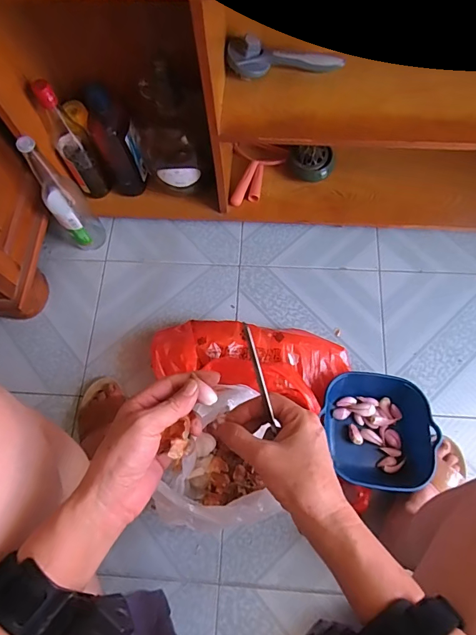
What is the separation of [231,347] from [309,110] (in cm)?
42.6

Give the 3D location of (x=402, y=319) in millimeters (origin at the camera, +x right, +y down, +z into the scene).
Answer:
(339, 4, 842)

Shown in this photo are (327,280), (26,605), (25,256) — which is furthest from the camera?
(327,280)

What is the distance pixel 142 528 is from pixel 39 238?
1.914 feet

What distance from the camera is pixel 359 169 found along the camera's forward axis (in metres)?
0.868

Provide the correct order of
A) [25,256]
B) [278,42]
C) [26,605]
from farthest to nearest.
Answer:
[25,256], [278,42], [26,605]

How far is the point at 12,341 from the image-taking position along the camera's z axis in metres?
0.853

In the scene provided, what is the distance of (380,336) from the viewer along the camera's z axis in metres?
0.829

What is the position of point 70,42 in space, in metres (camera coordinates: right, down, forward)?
(-0.292, -0.480, 0.716)

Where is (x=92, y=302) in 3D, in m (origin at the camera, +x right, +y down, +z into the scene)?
(-0.310, -0.033, 0.873)

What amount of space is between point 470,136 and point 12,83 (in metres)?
0.739

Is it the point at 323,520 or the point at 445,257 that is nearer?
the point at 323,520

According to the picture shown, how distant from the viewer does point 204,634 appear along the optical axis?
0.662 metres

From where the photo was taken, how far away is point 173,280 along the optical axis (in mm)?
885

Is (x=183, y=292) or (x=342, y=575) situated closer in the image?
(x=342, y=575)

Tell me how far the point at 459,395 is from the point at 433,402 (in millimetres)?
50

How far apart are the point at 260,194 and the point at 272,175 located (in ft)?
0.175

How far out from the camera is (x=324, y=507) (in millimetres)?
295

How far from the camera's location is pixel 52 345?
33.21 inches

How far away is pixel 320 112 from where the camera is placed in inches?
26.89

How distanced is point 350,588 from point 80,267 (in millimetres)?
804

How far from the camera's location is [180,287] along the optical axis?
0.878 metres

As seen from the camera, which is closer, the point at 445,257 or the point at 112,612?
the point at 112,612
